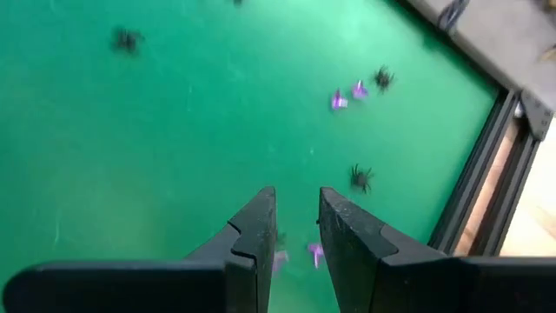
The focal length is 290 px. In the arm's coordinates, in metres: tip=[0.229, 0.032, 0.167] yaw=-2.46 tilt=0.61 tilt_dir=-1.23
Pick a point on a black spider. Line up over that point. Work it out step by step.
Black spider: pixel (128, 37)
Spot straight below the gripper: (245, 210)
Error right in the picture ≈ -0.129 m
Error up in the picture ≈ 0.178 m
Picture right, in the arm's axes = (cos(yaw), sin(yaw)) = (cos(-2.46), sin(-2.46)) = (-0.777, -0.630)
Picture up, in the arm's axes = (-sin(yaw), cos(yaw)) = (0.630, -0.777)
Move = error right × picture right + error up × picture up = -0.129 × (-0.777, -0.630) + 0.178 × (0.630, -0.777) = (0.212, -0.057) m
Goal = tip + move = (0.229, 0.032) + (0.212, -0.057) = (0.441, -0.025) m
Distance to move = √(0.212² + (-0.057)²) = 0.220 m
Already lined up (within 0.02 m)? 0.220 ≥ 0.02, so no
